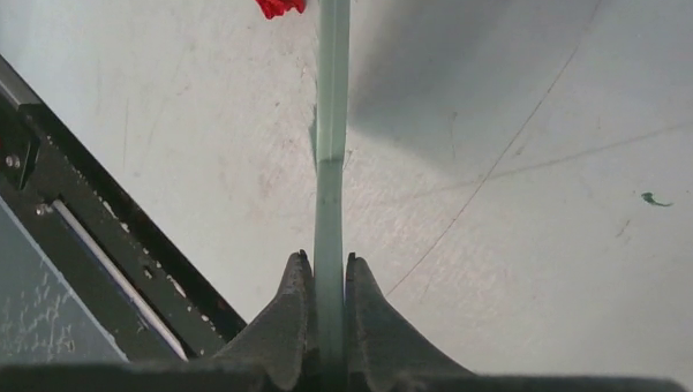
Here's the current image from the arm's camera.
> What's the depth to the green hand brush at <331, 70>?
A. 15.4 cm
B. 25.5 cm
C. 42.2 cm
A
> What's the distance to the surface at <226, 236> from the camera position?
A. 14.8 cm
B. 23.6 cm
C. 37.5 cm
C
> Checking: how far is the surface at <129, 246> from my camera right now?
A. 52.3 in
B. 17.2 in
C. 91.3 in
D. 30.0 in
B
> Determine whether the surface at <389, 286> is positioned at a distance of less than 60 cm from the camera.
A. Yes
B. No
A
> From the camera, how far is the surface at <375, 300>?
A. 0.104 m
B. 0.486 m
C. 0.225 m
A
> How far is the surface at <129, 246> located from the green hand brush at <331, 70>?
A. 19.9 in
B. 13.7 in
B
